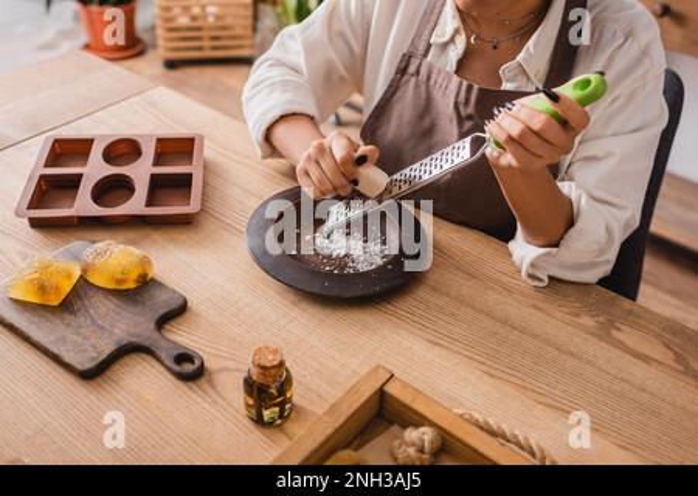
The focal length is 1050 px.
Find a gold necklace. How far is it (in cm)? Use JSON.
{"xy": [501, 39], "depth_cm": 128.7}
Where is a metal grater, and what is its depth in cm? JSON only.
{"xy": [411, 179], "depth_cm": 115.8}
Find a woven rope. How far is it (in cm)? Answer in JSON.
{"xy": [511, 437], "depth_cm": 96.1}
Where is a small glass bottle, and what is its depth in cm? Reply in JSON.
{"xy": [269, 388], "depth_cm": 96.3}
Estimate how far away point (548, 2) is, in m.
1.26
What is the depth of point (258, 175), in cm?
130.5
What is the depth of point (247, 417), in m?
0.99
